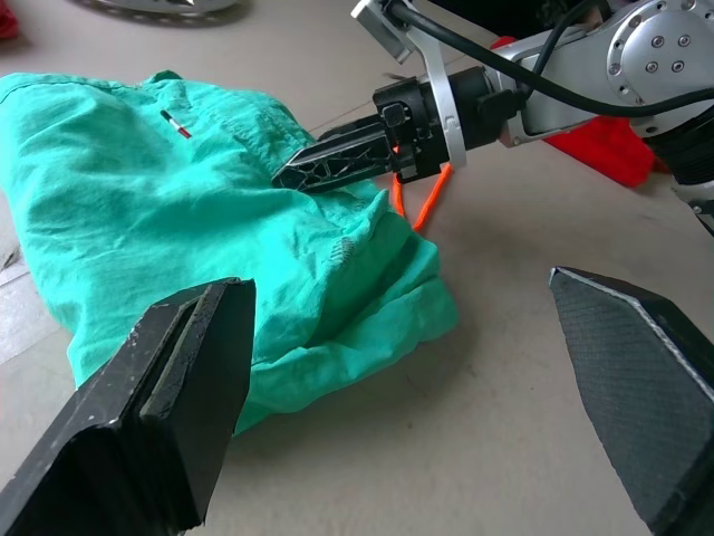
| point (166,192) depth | 214 millimetres |
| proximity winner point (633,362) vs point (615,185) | Point (633,362) |
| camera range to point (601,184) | 417 millimetres |
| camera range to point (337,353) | 185 millimetres |
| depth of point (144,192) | 205 millimetres |
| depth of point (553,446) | 222 millimetres |
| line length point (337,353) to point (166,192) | 115 millimetres |
